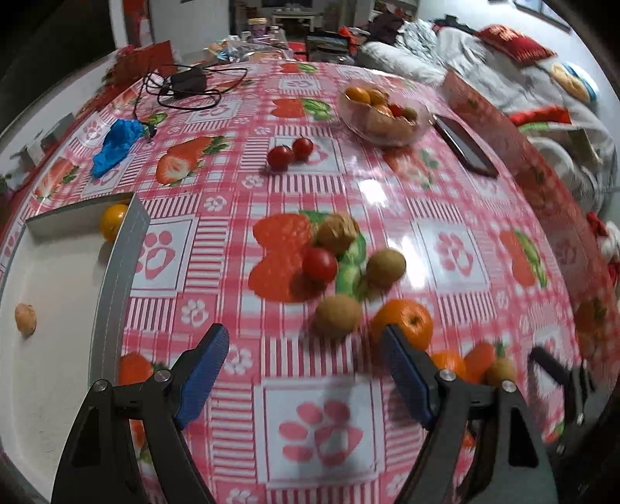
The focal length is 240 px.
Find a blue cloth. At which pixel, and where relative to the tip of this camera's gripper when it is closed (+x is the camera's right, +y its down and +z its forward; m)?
(116, 144), offset (-0.258, -0.202, 0.090)

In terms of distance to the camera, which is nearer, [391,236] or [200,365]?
[200,365]

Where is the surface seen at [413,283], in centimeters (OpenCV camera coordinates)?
(8.0, 1.3, 16.1)

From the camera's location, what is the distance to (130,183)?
0.20 metres

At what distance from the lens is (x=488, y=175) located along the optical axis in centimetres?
25.0

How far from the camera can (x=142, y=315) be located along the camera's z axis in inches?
5.37

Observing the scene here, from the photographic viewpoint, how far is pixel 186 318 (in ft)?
0.46

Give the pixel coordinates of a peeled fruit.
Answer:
[24, 318]

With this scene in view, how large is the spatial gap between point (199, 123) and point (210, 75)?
275 mm

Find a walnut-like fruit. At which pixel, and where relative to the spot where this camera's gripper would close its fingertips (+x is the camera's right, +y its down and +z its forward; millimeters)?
(337,232), offset (22, -55, 20)

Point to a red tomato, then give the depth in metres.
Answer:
[319,264], 0.144 metres

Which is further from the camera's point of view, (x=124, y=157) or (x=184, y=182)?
(x=124, y=157)

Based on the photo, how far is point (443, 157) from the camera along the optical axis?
0.25 metres

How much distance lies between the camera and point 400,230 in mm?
184

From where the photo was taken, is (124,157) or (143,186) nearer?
(143,186)

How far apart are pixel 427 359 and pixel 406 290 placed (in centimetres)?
8.4

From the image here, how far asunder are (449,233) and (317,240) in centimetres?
12.7

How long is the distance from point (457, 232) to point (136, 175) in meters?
0.34

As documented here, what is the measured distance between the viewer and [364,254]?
0.17 meters

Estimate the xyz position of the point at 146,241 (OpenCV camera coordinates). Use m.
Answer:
(-0.130, -0.019, 0.165)

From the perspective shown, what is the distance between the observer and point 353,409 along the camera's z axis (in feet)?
0.39

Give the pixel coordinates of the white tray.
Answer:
[57, 294]
